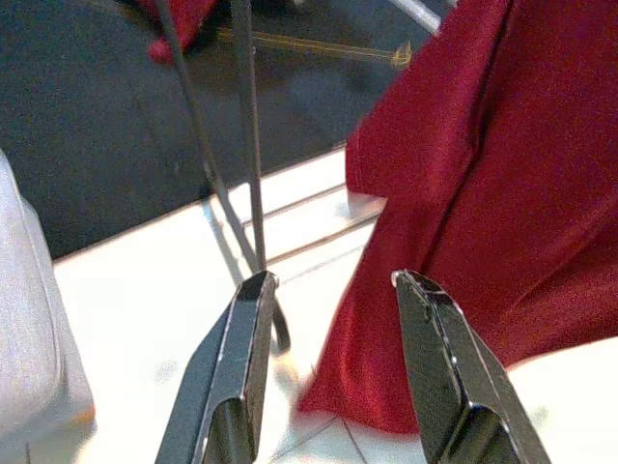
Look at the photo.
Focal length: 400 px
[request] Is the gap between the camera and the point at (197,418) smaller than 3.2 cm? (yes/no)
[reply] no
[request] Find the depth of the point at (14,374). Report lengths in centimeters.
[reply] 48.8 cm
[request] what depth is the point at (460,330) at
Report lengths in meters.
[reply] 0.082 m
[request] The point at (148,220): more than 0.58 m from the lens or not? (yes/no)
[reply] yes
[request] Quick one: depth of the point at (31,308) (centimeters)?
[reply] 55.2 cm
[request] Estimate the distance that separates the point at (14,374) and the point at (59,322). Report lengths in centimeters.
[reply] 18.8 cm
